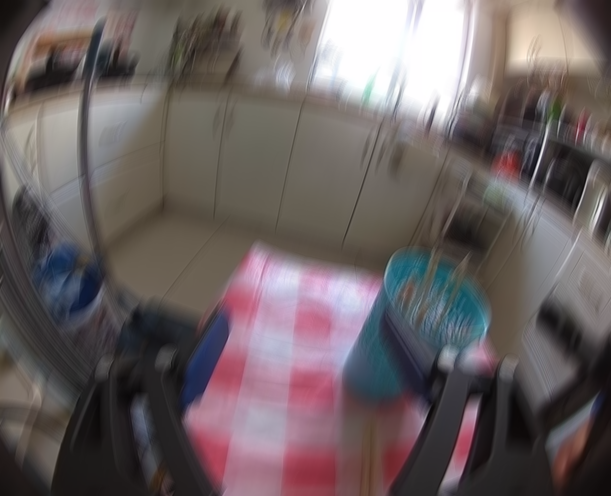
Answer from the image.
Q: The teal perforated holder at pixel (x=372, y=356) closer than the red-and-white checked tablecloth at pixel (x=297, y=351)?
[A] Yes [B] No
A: A
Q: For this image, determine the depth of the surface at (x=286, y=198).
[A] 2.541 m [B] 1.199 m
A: B
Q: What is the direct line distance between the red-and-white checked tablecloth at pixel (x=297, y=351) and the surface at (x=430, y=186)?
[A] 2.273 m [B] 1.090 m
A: B
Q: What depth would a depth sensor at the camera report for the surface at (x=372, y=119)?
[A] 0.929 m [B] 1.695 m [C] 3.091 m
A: A
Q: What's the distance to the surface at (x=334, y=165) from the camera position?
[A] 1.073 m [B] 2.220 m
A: A
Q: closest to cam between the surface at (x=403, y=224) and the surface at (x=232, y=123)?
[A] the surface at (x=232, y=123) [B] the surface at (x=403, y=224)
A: A
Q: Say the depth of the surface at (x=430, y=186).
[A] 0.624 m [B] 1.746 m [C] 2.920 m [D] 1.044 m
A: D
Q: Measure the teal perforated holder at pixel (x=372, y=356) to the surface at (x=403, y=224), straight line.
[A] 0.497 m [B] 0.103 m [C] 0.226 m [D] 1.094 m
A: D
